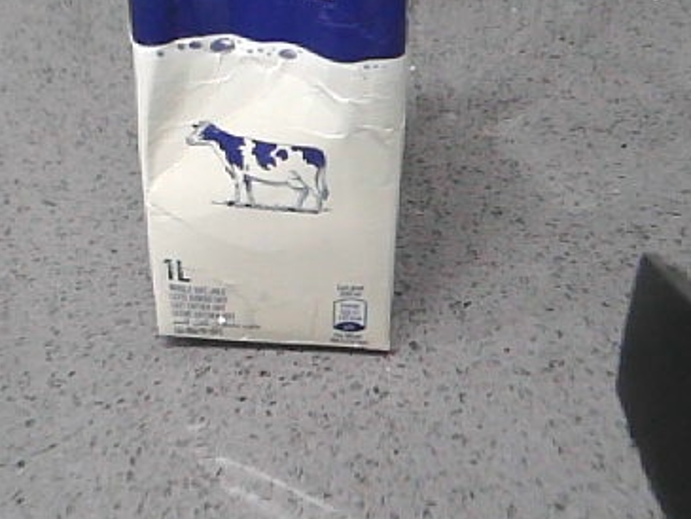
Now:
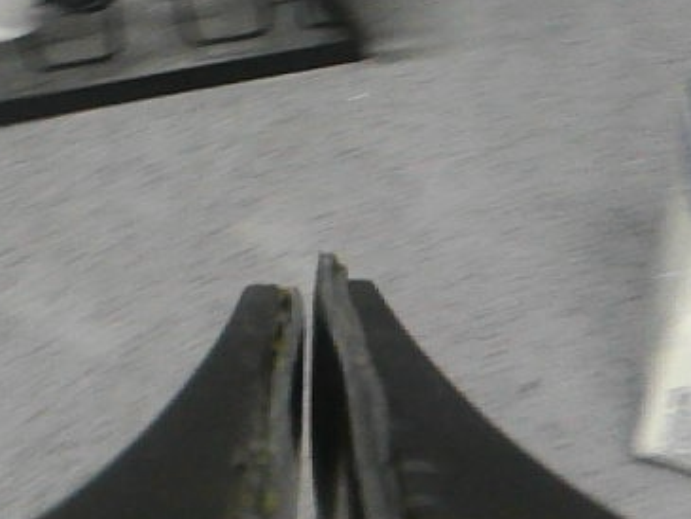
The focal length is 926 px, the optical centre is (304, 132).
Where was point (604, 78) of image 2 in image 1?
out of view
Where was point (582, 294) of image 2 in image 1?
out of view
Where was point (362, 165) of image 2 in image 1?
[662, 60]
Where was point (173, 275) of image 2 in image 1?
[472, 130]
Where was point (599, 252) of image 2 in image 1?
out of view
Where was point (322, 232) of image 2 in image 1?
[618, 115]
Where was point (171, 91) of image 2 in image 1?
out of view
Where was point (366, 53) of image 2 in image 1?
out of view
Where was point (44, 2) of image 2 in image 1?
out of view
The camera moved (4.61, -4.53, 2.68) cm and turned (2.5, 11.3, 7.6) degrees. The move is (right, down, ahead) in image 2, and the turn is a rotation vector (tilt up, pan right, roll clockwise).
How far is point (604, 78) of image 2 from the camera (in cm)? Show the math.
Match in image 1: out of view, so can't triangulate
Depth by eye ~ 48.2 cm
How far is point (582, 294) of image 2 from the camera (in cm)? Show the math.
Match in image 1: out of view, so can't triangulate
Depth by eye ~ 35.9 cm
